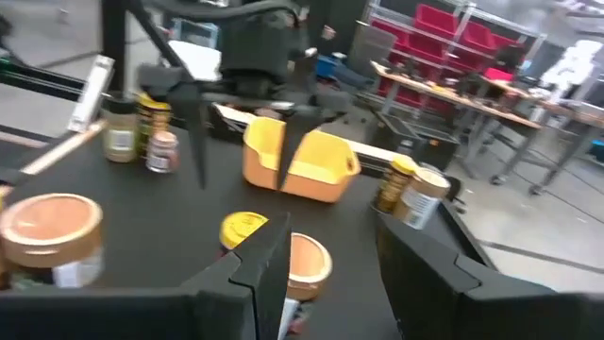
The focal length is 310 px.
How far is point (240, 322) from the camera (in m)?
0.05
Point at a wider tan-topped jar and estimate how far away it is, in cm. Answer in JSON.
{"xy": [51, 223], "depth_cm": 23.3}
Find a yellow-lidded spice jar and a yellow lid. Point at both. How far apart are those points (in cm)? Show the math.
Yellow-lidded spice jar: pixel (399, 173), depth ≈ 54.9 cm
Yellow lid: pixel (242, 222), depth ≈ 29.6 cm
Gap in the image plane ≈ 23.7 cm
Depth gap = 54.9 - 29.6 = 25.3 cm
Distance = √(gap in the image plane² + depth gap²) = √(23.7² + 25.3²) = 34.7 cm
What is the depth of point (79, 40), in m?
3.33
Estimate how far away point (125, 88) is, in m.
0.60
